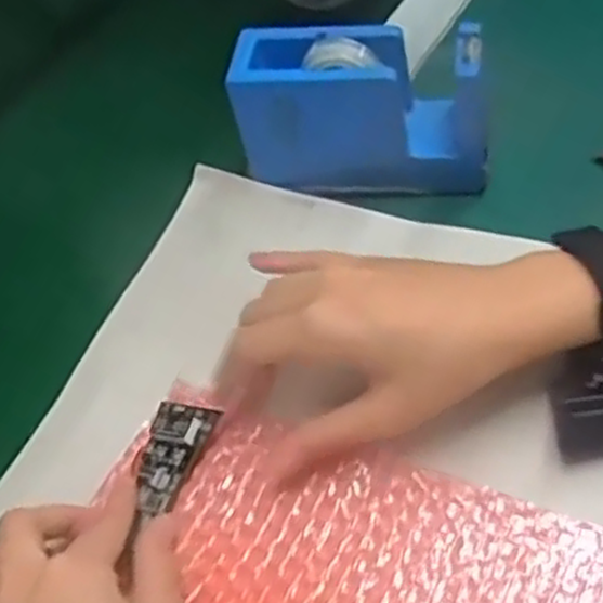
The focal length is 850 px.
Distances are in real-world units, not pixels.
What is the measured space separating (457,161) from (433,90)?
4.4 centimetres

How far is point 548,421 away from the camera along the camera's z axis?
1.173 feet

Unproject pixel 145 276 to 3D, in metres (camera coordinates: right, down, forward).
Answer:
(-0.078, -0.012, 0.466)

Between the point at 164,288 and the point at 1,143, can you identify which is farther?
the point at 1,143

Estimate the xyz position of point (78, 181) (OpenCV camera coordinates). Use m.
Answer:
(-0.142, -0.078, 0.600)

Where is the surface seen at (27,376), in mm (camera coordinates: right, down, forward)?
(-178, 51, 609)

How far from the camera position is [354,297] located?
0.344m

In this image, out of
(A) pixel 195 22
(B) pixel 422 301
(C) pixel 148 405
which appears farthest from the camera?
(A) pixel 195 22

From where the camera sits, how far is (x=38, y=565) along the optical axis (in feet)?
1.082

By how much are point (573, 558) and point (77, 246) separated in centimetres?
40.8

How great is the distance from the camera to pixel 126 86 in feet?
1.888

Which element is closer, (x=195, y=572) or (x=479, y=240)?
(x=195, y=572)

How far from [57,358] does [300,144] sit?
9.91 inches

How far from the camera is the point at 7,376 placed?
23.88 inches

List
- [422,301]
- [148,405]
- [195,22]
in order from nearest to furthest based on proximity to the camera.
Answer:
[422,301] < [148,405] < [195,22]

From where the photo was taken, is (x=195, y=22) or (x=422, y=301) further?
(x=195, y=22)

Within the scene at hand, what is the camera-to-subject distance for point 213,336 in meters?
0.441

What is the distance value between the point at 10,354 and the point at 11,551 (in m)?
0.288

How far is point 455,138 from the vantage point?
457 mm

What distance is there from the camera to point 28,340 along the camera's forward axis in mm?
610

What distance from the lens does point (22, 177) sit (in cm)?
59.7

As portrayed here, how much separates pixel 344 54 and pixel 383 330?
166mm
